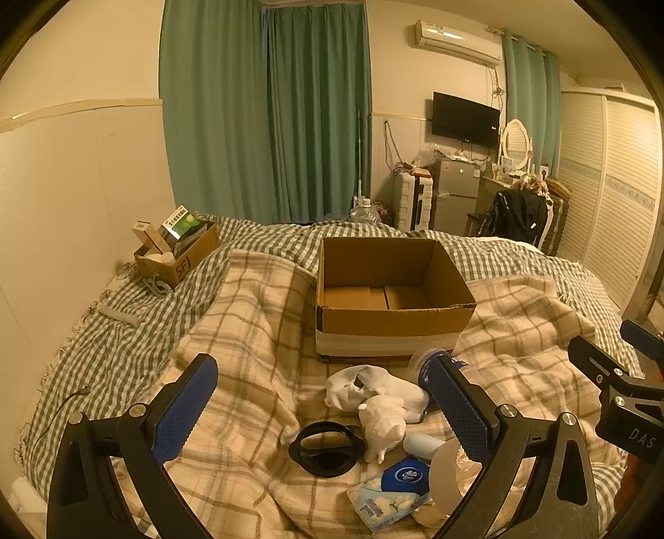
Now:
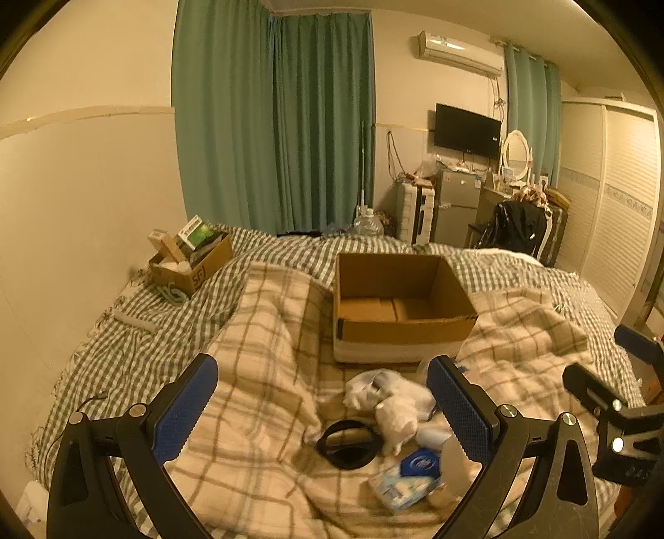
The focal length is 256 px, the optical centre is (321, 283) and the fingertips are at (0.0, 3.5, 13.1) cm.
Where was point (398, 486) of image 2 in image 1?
[377, 501]
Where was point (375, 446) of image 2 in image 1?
[355, 452]
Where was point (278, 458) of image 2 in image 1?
[251, 461]
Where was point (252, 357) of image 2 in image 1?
[225, 350]
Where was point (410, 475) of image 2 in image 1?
[392, 490]
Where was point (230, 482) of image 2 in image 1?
[191, 486]
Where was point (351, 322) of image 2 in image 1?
[331, 311]
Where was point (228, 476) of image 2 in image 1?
[189, 479]
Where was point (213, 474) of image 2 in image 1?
[174, 477]
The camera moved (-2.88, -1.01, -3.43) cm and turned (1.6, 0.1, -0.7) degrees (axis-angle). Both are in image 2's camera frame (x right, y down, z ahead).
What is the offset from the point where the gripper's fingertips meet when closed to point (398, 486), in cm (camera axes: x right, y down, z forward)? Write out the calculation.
In image 1: (377, 501)
Lens distortion: too large to triangulate
Depth ≈ 17.4 cm
Right of the camera ≈ 7.1 cm
Down from the camera ≈ 18.9 cm
From the fingertips = (right, down, depth) - fingertips = (7.1, 18.9, 17.4) - (0.0, 3.5, 13.1) = (7.1, 15.4, 4.3) cm
Is that point where the fingertips would close? no
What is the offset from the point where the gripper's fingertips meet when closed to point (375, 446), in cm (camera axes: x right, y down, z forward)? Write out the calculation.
In image 1: (355, 452)
Lens distortion: too large to triangulate
Depth ≈ 23.9 cm
Right of the camera ≈ 6.0 cm
Down from the camera ≈ 18.2 cm
From the fingertips = (right, down, depth) - fingertips = (6.0, 18.2, 23.9) - (0.0, 3.5, 13.1) = (6.0, 14.7, 10.8) cm
Is that point where the fingertips would close? no
